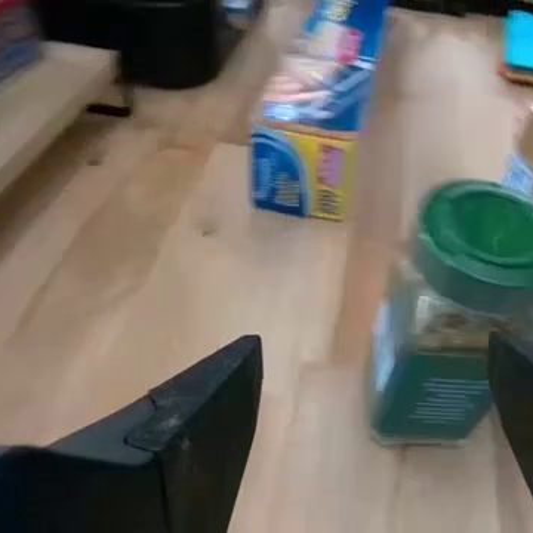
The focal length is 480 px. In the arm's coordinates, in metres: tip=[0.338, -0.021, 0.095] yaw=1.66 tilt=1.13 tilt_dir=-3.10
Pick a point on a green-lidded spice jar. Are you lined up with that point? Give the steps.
Green-lidded spice jar: at (471, 310)
Spot straight below the gripper: (327, 510)
Offset right in the image ≈ 0.032 m
Offset up in the image ≈ 0.023 m
Image right, in the arm's axes = (cos(yaw), sin(yaw)) = (cos(1.66), sin(1.66)) = (-0.089, 0.996)
Image up, in the arm's axes = (-sin(yaw), cos(yaw)) = (-0.996, -0.089)
Move = offset right * image right + offset up * image up = 0.032 * (-0.089, 0.996) + 0.023 * (-0.996, -0.089) = (-0.026, 0.030) m
Goal = tip + move = (0.338, -0.021) + (-0.026, 0.030) = (0.312, 0.009) m
Distance to move = sqrt((-0.026)^2 + 0.030^2) = 0.040 m
Lined up (within 0.02 m)? 0.040 >= 0.02, so no
